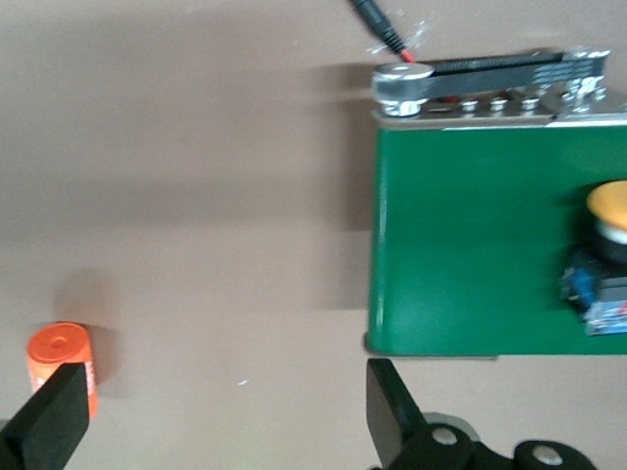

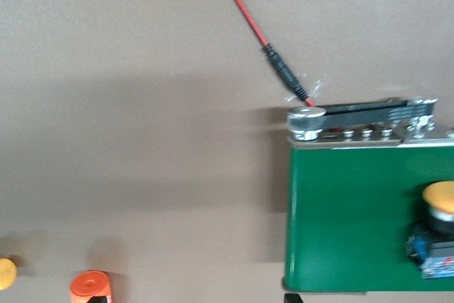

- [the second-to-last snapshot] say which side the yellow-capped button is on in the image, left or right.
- Right
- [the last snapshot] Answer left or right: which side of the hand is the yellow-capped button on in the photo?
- Right
